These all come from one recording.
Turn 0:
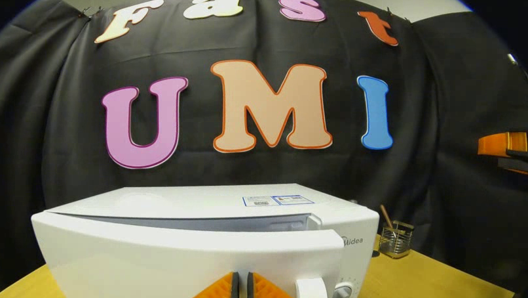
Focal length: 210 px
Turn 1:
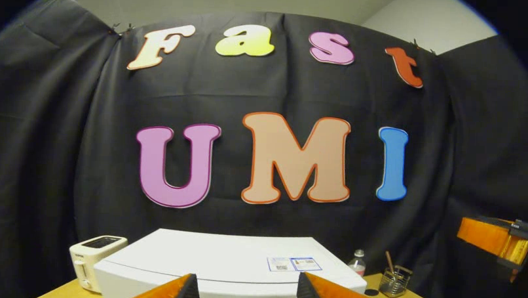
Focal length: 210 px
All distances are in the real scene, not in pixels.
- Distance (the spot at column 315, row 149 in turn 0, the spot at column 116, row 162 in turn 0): 57 cm
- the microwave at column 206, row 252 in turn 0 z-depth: 12 cm
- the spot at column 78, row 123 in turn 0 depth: 49 cm
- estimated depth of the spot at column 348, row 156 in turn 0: 60 cm
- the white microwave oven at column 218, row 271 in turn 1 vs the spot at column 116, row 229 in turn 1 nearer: the white microwave oven at column 218, row 271 in turn 1
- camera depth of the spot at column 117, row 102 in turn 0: 51 cm
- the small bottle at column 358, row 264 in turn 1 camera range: 49 cm
